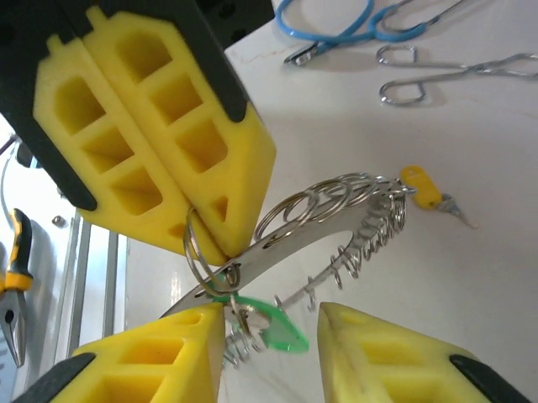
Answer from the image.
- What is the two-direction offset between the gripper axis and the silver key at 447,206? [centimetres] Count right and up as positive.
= [+15.0, -5.7]
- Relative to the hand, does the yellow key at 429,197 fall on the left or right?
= right
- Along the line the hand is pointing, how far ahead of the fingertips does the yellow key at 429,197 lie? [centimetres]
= 18.5
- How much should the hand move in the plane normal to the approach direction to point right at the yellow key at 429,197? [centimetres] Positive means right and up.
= [+13.5, -5.1]
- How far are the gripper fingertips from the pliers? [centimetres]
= 29.4
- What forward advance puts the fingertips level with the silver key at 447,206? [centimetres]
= 18.0
